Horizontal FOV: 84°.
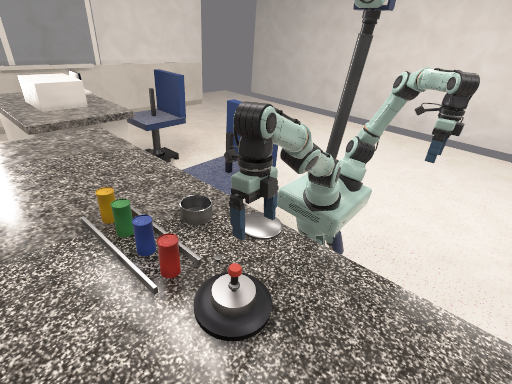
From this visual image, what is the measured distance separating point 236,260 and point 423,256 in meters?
2.110

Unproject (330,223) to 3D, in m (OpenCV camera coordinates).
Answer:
(0.298, 0.126, 1.138)

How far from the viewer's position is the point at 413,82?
1.041 metres

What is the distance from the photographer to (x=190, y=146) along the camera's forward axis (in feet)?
13.406

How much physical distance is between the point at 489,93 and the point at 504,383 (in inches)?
228.65

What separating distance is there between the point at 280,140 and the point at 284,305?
0.408 metres

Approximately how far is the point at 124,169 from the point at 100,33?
14.472 ft

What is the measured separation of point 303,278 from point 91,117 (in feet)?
7.355

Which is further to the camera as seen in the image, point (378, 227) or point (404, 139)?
point (404, 139)

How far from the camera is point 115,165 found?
1319 mm

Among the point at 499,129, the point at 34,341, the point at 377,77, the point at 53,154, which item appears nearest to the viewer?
the point at 34,341

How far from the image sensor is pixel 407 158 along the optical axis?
14.186 feet

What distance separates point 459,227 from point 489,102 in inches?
134.89

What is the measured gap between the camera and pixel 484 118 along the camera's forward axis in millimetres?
4951

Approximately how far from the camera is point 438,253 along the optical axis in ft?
7.856

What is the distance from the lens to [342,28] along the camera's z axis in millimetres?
5955

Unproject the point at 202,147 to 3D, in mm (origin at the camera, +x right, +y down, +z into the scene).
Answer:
(-768, -639, 4087)

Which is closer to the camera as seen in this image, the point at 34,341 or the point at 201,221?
the point at 34,341

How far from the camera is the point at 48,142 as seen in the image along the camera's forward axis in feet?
4.905

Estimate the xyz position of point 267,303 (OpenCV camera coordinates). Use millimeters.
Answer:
(28, 268, 685)

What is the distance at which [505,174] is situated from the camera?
159.68 inches

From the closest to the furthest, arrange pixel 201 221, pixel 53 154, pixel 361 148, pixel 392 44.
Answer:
pixel 201 221, pixel 361 148, pixel 53 154, pixel 392 44

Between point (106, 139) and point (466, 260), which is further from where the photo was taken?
point (466, 260)
